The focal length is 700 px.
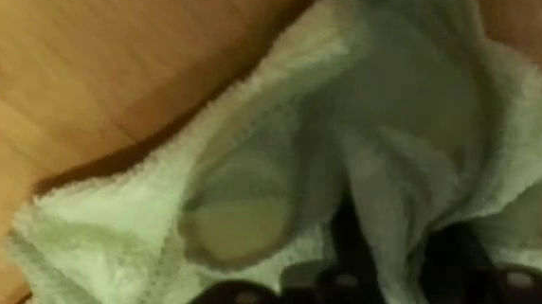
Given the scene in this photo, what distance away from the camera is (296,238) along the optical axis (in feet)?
0.502

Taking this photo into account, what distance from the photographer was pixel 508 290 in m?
0.124

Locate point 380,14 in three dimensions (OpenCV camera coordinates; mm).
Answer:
(23, -28, 144)

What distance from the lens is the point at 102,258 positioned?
181mm

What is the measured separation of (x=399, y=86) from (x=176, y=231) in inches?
2.48

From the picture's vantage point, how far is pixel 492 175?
0.148 meters

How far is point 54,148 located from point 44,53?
28 millimetres

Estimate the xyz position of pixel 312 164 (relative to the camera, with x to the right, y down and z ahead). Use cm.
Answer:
(0.9, 0.3, 15.4)

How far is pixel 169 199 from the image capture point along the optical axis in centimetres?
16.8

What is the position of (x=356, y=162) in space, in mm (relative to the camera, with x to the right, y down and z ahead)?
(18, 2, 149)

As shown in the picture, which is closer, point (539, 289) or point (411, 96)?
point (539, 289)

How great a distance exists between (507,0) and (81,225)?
116 millimetres

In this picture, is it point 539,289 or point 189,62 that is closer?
point 539,289

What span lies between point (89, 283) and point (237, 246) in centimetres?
5.0

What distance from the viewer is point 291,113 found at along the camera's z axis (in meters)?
0.154

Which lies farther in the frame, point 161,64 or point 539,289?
point 161,64

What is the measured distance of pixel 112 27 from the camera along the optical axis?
5.96 inches

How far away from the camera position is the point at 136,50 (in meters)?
0.155

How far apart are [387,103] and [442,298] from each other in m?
0.043

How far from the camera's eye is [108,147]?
0.173 m
